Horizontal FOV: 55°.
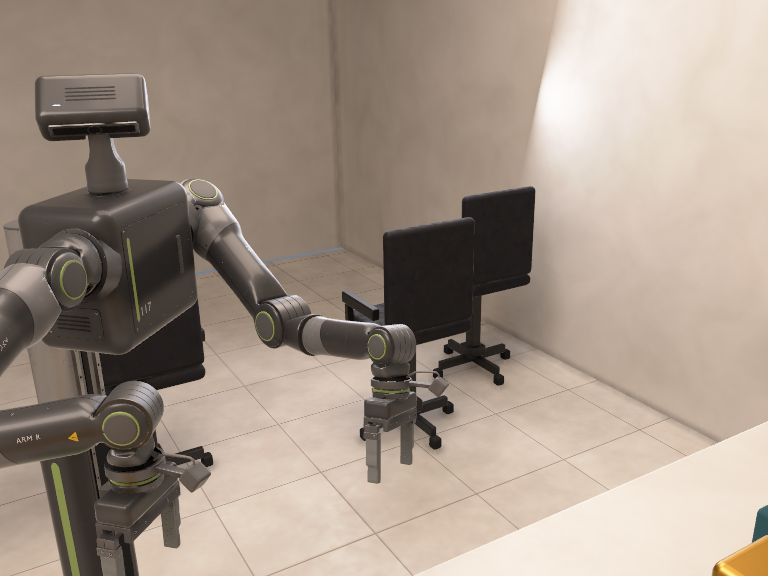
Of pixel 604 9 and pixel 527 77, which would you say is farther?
pixel 527 77

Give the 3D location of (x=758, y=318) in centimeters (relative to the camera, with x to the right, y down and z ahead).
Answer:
(146.7, 12.0, 287.3)

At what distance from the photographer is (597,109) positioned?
3.388 metres

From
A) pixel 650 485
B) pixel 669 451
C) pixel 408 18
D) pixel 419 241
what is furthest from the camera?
pixel 408 18

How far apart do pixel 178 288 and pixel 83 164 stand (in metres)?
3.855

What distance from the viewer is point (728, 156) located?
285.6cm

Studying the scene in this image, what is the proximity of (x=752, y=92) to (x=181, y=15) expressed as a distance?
366.5cm

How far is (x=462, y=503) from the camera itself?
109.42 inches

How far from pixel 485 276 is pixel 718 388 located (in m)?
1.113

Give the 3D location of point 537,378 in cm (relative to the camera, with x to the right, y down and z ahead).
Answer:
(78.4, 46.2, 374.6)

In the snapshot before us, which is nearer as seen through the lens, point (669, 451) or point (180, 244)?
point (180, 244)

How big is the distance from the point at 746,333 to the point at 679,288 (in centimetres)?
34.7

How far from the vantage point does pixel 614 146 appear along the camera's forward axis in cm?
334.1

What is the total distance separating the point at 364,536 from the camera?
261.0cm

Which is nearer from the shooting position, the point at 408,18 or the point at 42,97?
the point at 42,97

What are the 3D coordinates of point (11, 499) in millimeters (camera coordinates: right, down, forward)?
(-1450, 823, 2855)

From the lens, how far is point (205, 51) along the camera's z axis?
16.594ft

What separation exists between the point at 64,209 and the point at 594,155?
2.736 meters

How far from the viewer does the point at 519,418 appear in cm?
337.0

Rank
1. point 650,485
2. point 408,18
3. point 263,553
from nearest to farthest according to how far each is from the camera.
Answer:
1. point 650,485
2. point 263,553
3. point 408,18

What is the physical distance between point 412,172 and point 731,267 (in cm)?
238.5

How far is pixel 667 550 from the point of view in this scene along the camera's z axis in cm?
124.8

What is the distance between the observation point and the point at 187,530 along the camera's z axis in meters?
2.659
